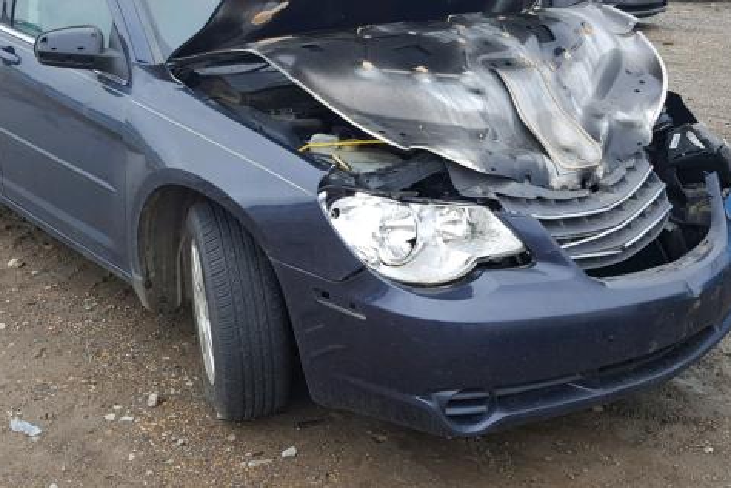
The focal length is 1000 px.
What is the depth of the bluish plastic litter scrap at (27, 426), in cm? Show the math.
Edge pixels: (9, 420), (40, 434)
True span ≈ 11.4 cm
Span in the image = sqrt((40 - 9)^2 + (434 - 420)^2) = 34 px
Depth = focal length * true span / span in the image = 1000 * 11.4 / 34 = 335.3 cm
